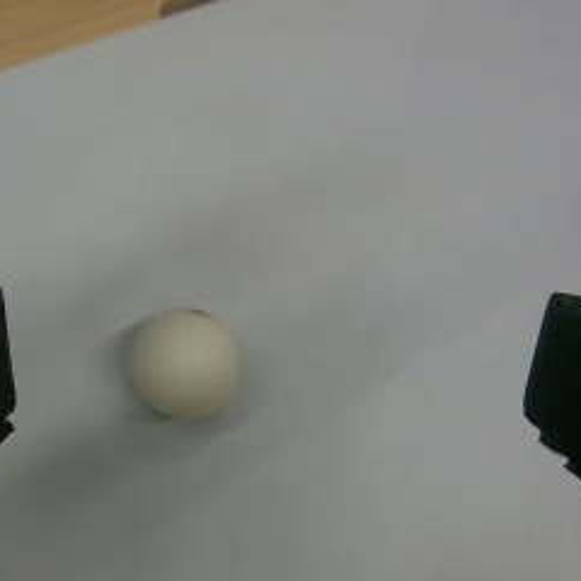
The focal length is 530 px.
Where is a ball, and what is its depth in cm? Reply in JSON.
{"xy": [185, 364], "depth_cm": 18.0}
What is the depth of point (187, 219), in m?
0.244
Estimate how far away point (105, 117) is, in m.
0.262
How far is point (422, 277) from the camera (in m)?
0.244
